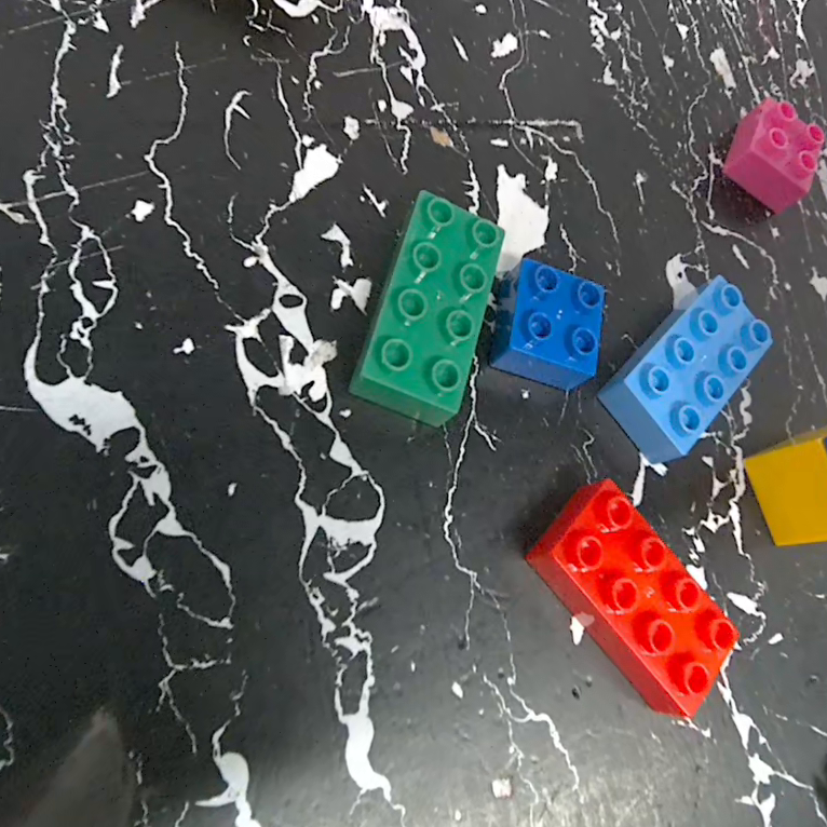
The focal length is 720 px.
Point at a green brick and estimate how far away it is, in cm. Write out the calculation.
Pixel: (429, 309)
Edges: (400, 413), (464, 210)
Span in the image = sqrt((464 - 400)^2 + (413 - 210)^2) = 213 px
True span: about 6.5 cm
Depth = focal length * true span / span in the image = 720 * 6.5 / 213 = 22.0 cm
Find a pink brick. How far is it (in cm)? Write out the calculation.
Pixel: (774, 156)
Edges: (737, 127), (811, 181)
Span in the image = sqrt((811 - 737)^2 + (181 - 127)^2) = 92 px
True span: about 3.7 cm
Depth = focal length * true span / span in the image = 720 * 3.7 / 92 = 29.0 cm
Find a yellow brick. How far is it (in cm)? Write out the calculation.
Pixel: (796, 484)
Edges: (795, 438), (808, 542)
Span in the image = sqrt((808 - 795)^2 + (542 - 438)^2) = 105 px
True span: about 3.5 cm
Depth = focal length * true span / span in the image = 720 * 3.5 / 105 = 24.0 cm
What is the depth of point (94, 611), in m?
0.184
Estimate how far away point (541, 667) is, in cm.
22.2
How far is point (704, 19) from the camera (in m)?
0.338
